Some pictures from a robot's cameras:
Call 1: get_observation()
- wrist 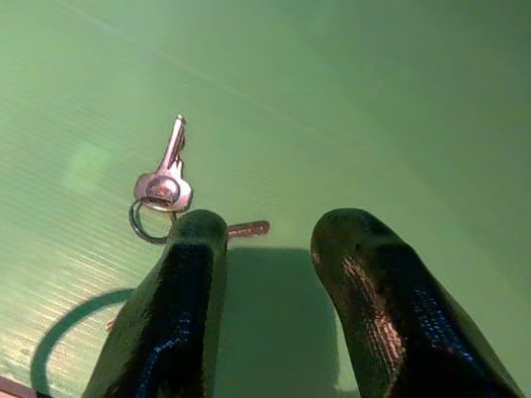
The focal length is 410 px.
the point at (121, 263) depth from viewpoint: 0.153 m
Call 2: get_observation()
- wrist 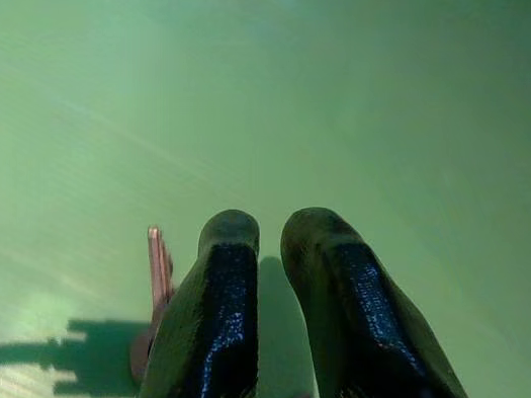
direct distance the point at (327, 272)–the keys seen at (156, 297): 0.070 m
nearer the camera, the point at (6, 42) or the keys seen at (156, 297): The keys seen at (156, 297)
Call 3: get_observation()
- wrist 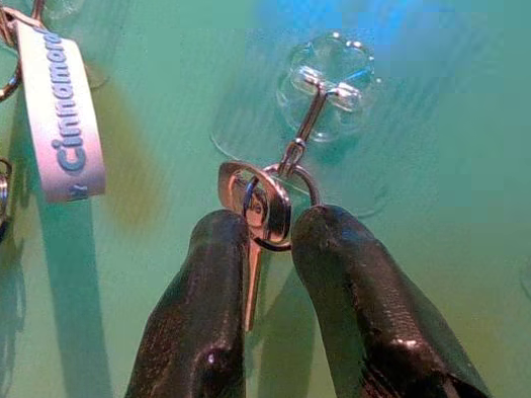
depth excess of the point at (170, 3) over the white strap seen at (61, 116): 0.022 m
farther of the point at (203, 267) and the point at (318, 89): The point at (318, 89)
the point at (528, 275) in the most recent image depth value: 0.104 m
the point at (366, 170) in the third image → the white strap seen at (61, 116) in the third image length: 0.076 m
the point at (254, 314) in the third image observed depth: 0.120 m
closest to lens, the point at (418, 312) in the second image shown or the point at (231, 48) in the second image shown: The point at (418, 312) in the second image shown
